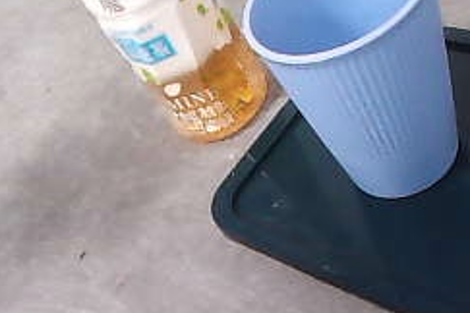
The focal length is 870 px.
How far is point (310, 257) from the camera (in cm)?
42.5
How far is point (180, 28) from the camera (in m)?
0.453
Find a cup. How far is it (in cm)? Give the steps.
Position in the image: (345, 18)
Opposite edges: (275, 74), (444, 51)
Apparent span = sqrt((444 - 275)^2 + (74 - 51)^2) = 171 px
Real span ≈ 7.3 cm
Distance from the camera = focal length * real span / apparent span = 870 * 7.3 / 171 = 37.1 cm
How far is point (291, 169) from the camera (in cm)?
47.0
